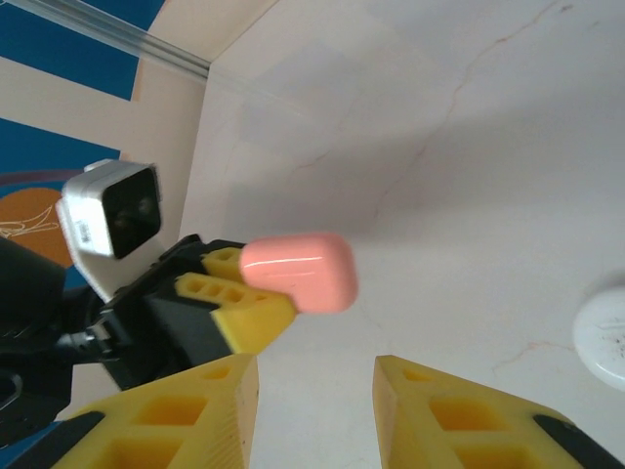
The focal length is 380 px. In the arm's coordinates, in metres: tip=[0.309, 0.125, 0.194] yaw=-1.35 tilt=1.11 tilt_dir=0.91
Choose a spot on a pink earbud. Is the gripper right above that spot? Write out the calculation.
Pink earbud: at (311, 268)
Where the gripper would land: (585, 363)
Gap right in the picture: about -0.062 m
Gap up in the picture: about 0.043 m
Picture right, in the arm's axes = (cos(yaw), sin(yaw)) = (cos(-1.35), sin(-1.35)) = (0.219, -0.976)
Picture up, in the arm's axes = (-sin(yaw), cos(yaw)) = (0.976, 0.219)
Move = gap right * picture right + gap up * picture up = -0.062 * (0.219, -0.976) + 0.043 * (0.976, 0.219) = (0.028, 0.070) m
Goal = tip + move = (0.309, 0.125) + (0.028, 0.070) = (0.337, 0.195) m
Distance to move = sqrt(0.028^2 + 0.070^2) = 0.075 m
Lined up (within 0.02 m)? 0.075 >= 0.02, so no
